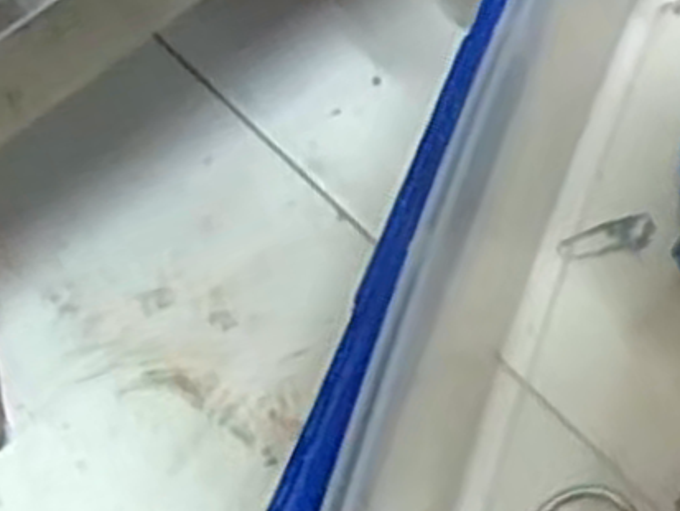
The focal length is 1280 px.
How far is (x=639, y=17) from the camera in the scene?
583mm

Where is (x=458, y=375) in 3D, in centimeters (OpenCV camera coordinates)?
(4.6, 4.7, 50.2)

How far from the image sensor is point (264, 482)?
1.610ft

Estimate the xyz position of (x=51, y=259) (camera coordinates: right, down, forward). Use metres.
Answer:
(-0.120, 0.002, 0.544)

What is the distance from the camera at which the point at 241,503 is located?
1.598 ft

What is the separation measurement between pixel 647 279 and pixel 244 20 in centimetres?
21.3

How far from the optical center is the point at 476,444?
489 mm

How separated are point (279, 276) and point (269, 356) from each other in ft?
0.121

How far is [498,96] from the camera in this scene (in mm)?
413

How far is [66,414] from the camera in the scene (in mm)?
509

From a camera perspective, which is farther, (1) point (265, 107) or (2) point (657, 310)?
(1) point (265, 107)

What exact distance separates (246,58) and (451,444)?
199mm

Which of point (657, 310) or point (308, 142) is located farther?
point (308, 142)

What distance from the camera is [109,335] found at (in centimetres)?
52.5

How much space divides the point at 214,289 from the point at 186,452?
71mm

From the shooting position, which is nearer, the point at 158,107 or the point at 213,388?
the point at 213,388

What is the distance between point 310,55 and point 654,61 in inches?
6.13

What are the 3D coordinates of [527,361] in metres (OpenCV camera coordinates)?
(0.074, 0.042, 0.506)

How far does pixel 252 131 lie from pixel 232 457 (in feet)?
0.486

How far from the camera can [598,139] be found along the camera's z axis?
0.549 m

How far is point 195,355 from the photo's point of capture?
51.9cm
